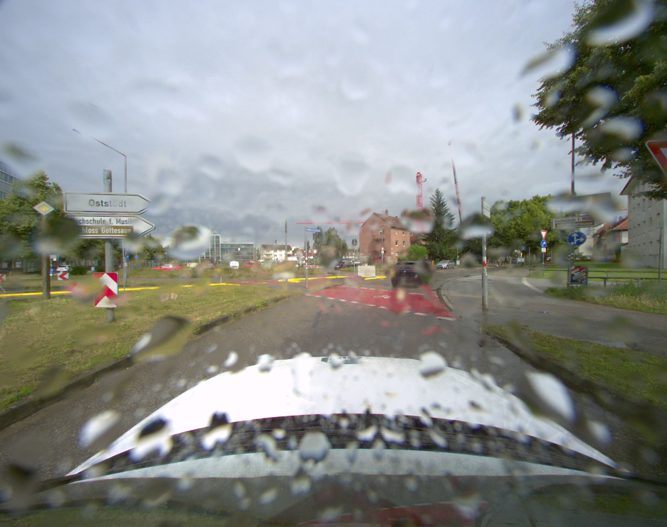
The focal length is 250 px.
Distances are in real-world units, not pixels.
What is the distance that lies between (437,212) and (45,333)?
214 feet

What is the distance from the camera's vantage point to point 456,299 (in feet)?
32.0

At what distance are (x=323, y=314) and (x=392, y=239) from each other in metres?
53.1

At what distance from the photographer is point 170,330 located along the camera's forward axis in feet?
16.3

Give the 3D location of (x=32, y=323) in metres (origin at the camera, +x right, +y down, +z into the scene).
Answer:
(-6.80, 1.36, 5.55)

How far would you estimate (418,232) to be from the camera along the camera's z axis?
67.8m

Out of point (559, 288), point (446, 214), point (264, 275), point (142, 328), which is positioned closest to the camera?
point (142, 328)

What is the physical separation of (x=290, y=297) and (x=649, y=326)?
9979 mm

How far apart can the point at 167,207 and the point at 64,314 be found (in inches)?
170

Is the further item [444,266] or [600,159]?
[444,266]

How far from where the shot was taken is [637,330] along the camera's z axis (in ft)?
16.8

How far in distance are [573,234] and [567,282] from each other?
2073 mm

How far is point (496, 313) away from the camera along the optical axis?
7250 mm

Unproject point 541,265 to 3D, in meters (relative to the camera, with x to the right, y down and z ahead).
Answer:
(9.06, 0.14, 11.15)

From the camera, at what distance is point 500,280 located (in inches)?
702

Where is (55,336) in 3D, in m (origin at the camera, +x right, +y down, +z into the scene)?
(-5.22, 1.35, 4.60)

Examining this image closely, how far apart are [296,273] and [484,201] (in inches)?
906

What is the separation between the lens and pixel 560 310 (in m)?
7.16

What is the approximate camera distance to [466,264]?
5915cm

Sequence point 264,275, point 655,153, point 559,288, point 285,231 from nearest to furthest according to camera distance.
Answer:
point 655,153 → point 559,288 → point 285,231 → point 264,275

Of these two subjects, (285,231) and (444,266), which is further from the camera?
(444,266)

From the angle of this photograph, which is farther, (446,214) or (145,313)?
(446,214)

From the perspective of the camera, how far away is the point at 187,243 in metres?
6.00
